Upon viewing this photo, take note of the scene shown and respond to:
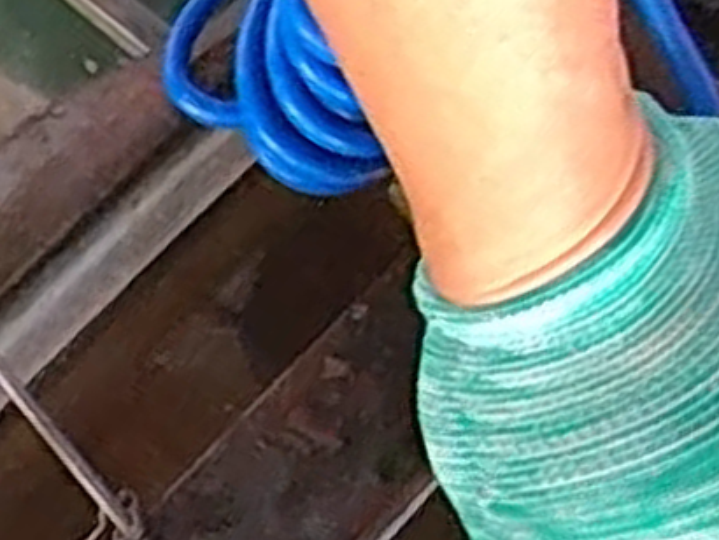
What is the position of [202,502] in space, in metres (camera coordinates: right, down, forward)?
(-0.041, 0.060, 0.332)

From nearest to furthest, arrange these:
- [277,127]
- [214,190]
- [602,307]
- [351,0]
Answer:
[351,0] → [602,307] → [277,127] → [214,190]

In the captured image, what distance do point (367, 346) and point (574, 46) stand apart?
0.440ft

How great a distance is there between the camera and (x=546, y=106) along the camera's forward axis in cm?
22.7

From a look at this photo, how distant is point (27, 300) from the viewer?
357 mm

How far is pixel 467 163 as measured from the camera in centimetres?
23.3

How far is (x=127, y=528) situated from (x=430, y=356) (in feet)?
0.302

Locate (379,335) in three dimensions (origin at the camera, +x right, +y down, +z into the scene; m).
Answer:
(0.005, 0.017, 0.338)

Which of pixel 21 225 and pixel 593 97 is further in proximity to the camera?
pixel 21 225

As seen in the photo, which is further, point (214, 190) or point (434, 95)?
point (214, 190)

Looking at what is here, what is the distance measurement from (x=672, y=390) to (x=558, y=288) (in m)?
0.031

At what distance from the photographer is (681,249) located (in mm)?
269

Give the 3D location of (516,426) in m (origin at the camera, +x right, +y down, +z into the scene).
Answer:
(0.032, 0.032, 0.269)

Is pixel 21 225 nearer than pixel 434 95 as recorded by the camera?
No

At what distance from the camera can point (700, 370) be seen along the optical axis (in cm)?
26.3

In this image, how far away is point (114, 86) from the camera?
0.373 metres

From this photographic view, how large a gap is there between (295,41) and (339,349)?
80mm

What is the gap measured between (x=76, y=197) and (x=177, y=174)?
38 millimetres

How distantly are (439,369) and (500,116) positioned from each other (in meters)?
0.076

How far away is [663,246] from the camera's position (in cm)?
26.7

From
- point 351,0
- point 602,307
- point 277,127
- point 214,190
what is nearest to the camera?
point 351,0

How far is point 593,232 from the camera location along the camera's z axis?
0.259 meters

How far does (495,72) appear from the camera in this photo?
0.216 m
